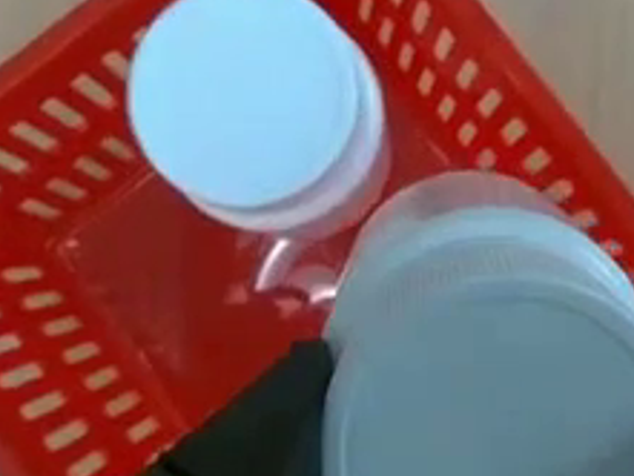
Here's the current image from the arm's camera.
Question: i need the depth for the red basket seen at (228, 268)
Options: 21.5 centimetres | 8.2 centimetres | 13.3 centimetres
Answer: 21.5 centimetres

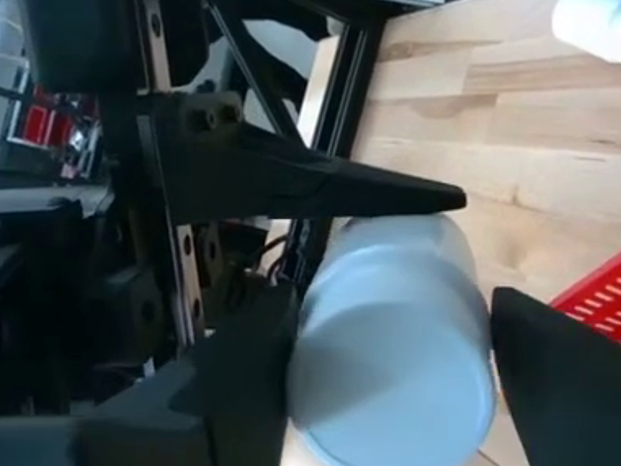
Question: i need the depth for the point at (255, 62)
Options: 56.6 centimetres | 115.0 centimetres
Answer: 56.6 centimetres

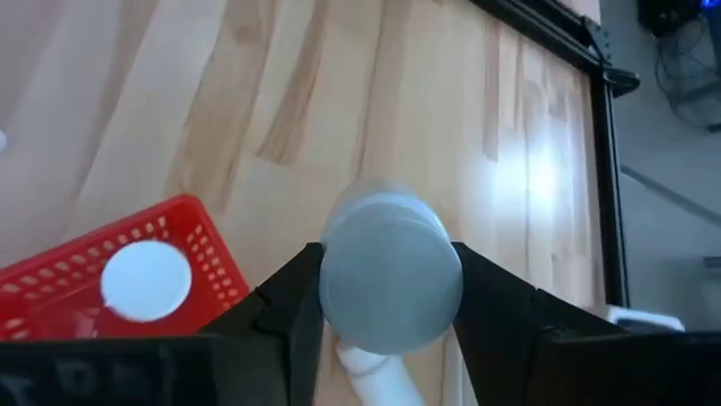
Question: i need the depth for the bottle seen at (389, 283)
Options: 90.0 centimetres | 8.8 centimetres | 19.1 centimetres | 41.4 centimetres
Answer: 8.8 centimetres

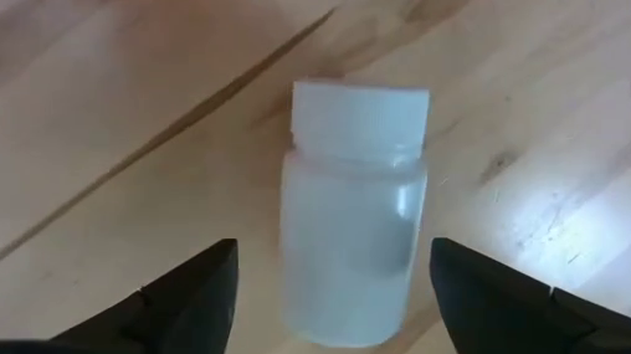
Question: i need the depth for the white bottle seen at (353, 219)
Options: 10.1 centimetres | 21.5 centimetres | 4.7 centimetres
Answer: 10.1 centimetres

